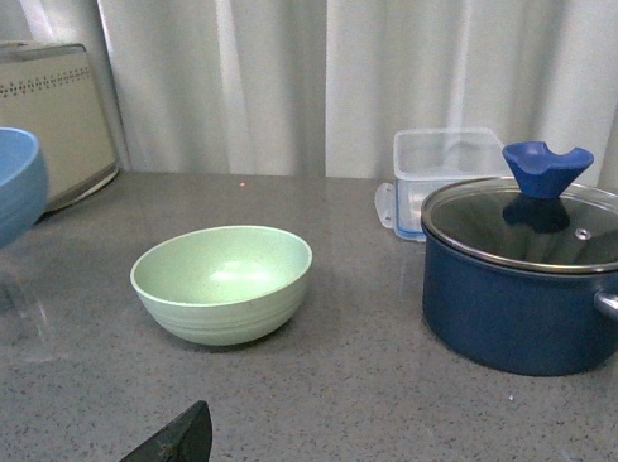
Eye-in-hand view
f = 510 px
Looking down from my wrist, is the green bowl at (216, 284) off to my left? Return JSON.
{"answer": true}

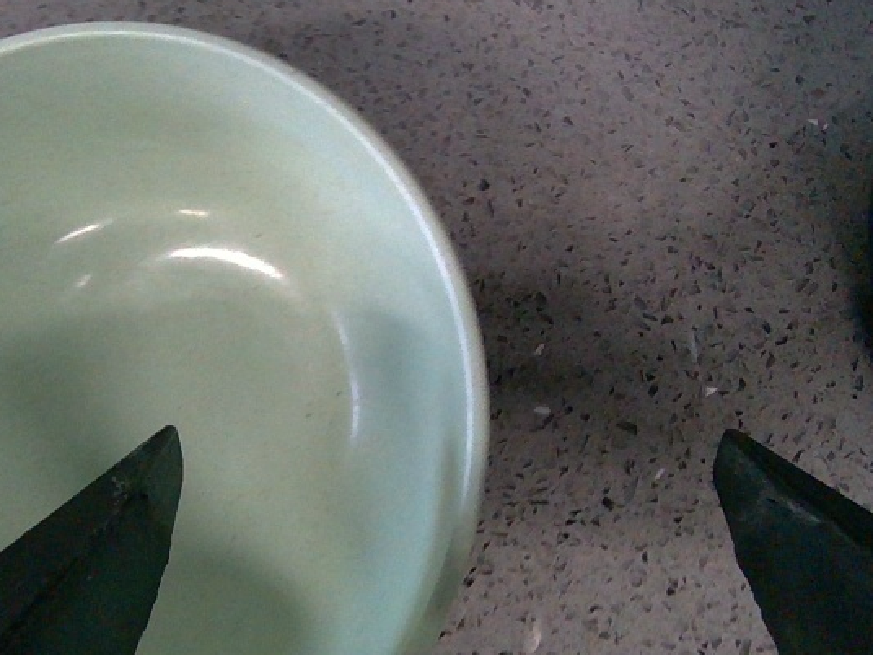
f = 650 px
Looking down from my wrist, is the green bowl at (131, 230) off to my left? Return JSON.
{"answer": true}

